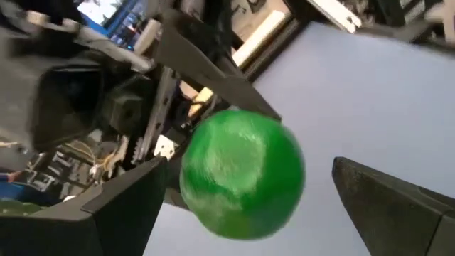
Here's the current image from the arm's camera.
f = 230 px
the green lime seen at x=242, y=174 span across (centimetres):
5.6
